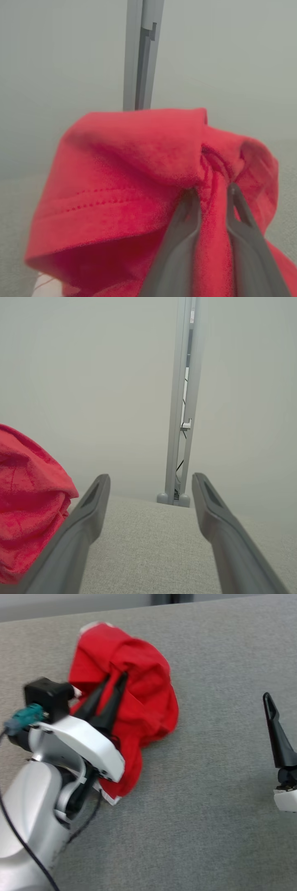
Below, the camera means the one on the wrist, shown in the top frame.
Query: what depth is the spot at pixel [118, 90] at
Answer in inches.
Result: Close to 24 inches.
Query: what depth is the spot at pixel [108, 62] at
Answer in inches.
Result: Close to 22 inches.
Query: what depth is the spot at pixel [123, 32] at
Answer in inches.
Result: Close to 21 inches.
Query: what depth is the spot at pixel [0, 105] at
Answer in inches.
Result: Close to 21 inches.
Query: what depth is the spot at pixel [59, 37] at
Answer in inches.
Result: Close to 20 inches.
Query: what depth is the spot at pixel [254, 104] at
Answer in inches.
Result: Close to 30 inches.
